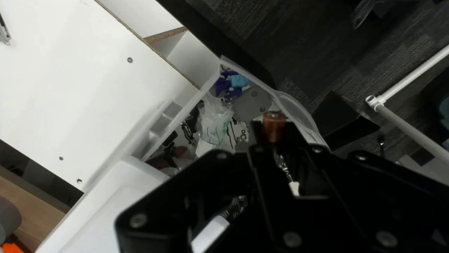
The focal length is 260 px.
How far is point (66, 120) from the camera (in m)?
0.411
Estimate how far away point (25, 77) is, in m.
0.385
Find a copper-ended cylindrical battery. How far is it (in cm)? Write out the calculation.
Position in the image: (273, 121)
Opposite edges: (270, 142), (275, 111)
Apparent size = sqrt((275 - 270)^2 + (142 - 111)^2) = 31 px
Real size: about 1.9 cm
Depth = focal length * real size / apparent size = 260 * 1.9 / 31 = 15.9 cm
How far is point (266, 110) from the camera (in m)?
0.255
